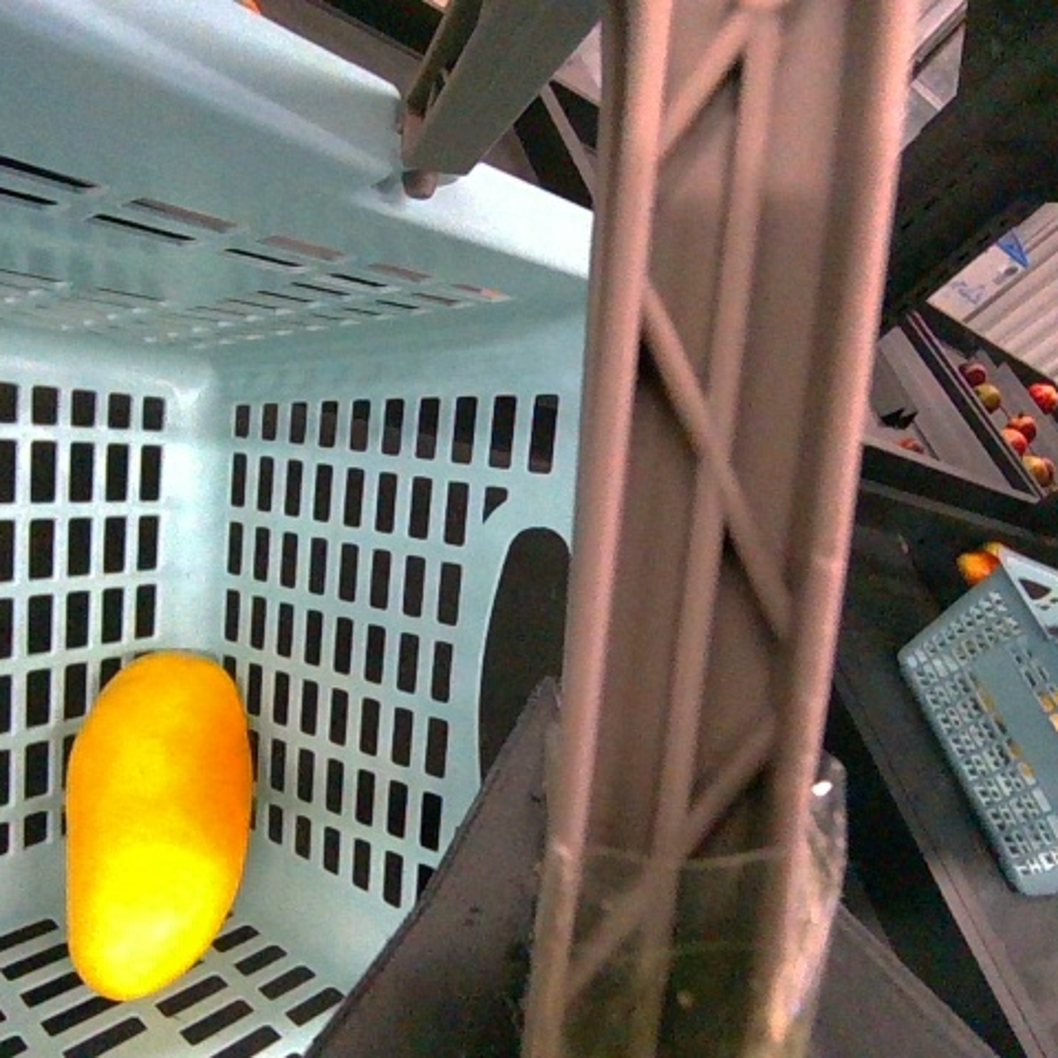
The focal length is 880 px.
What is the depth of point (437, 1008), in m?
0.061
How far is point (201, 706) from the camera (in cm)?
31.6
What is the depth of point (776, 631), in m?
0.064
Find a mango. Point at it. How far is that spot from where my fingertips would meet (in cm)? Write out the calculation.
Where the fingertips would meet: pixel (598, 700), depth ≈ 10.2 cm
Mango: pixel (159, 821), depth ≈ 28.9 cm
Ahead = object depth − fingertip depth = 28.9 − 10.2 = 18.7 cm
Right of the fingertips ≈ -12.6 cm
Down from the fingertips ≈ 7.4 cm
Total distance = √(ahead² + right² + down²) = √(18.7² + (-12.6)² + 7.4²) = 23.7 cm
